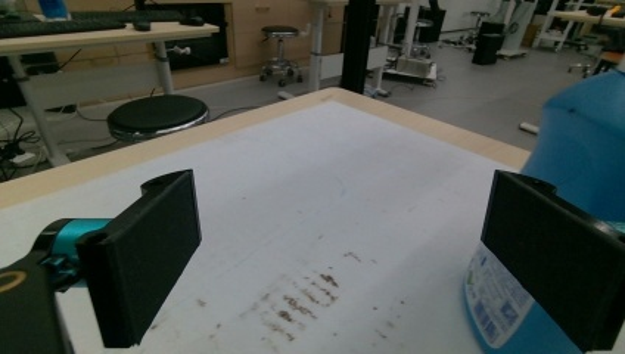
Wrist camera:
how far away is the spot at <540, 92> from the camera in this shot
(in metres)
3.039 m.
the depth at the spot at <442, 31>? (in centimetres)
411.5 cm.
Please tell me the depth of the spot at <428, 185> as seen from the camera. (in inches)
14.6 in.
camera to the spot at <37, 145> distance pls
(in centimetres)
162.7 cm.
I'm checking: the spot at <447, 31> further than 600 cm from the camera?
No.
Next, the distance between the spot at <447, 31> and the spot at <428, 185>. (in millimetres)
4518 mm.
